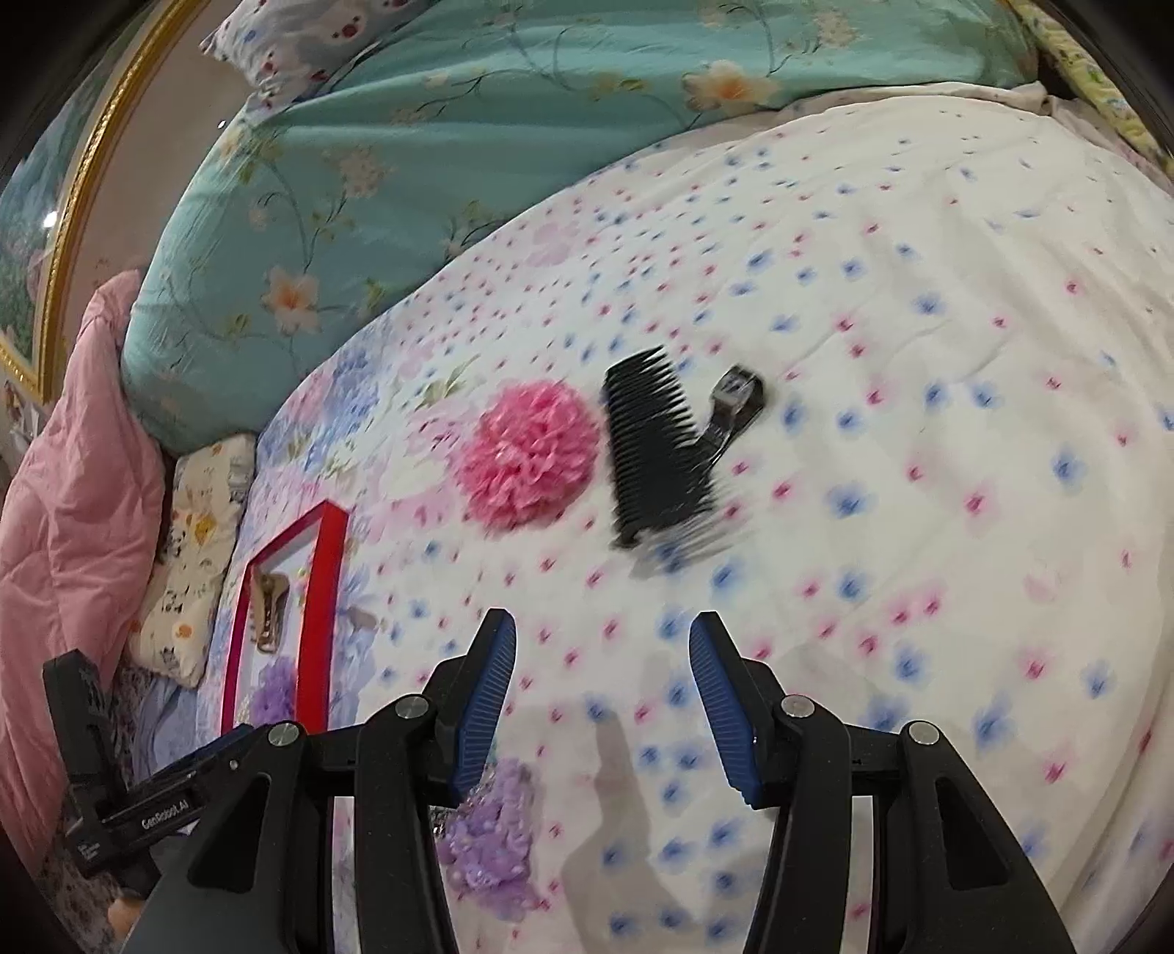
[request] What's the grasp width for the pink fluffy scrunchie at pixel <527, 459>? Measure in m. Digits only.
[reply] 0.093
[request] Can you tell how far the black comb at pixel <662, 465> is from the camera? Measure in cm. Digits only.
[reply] 21.0
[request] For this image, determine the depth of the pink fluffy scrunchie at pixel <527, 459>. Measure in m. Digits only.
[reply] 0.238
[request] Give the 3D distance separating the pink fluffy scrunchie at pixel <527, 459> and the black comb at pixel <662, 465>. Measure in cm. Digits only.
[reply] 7.3
